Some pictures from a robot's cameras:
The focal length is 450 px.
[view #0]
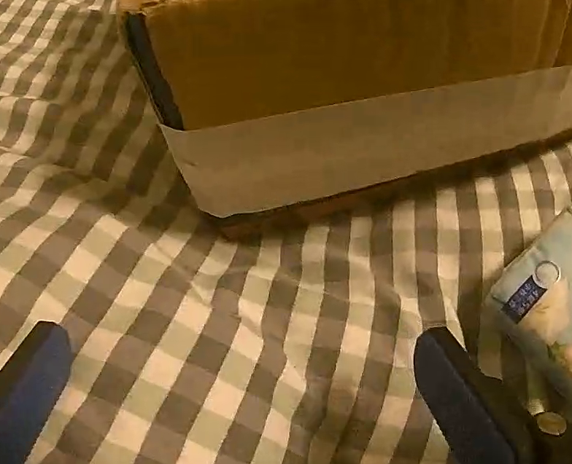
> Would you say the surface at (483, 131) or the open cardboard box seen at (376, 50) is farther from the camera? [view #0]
The surface at (483, 131).
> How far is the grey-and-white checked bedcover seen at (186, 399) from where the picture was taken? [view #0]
Approximately 0.111 meters.
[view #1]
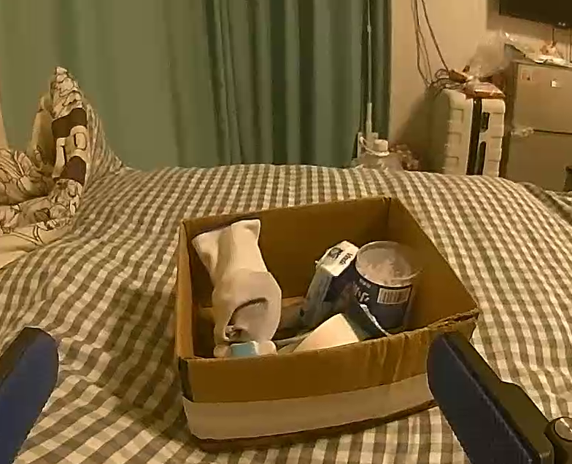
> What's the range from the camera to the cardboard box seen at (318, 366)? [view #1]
Approximately 0.286 meters.
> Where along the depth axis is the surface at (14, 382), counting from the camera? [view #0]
Approximately 0.076 meters.
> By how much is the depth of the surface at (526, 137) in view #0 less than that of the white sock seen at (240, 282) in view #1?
0.195 meters.
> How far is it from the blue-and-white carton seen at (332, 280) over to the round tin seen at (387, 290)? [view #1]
Approximately 0.049 meters.
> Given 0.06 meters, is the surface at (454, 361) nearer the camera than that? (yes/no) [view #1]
No.
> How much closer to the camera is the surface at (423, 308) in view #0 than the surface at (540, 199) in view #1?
0.529 meters.
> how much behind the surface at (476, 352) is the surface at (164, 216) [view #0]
Approximately 0.027 meters.
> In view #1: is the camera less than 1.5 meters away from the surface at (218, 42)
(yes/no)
No.
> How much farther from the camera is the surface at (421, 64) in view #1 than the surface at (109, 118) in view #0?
1.929 meters.
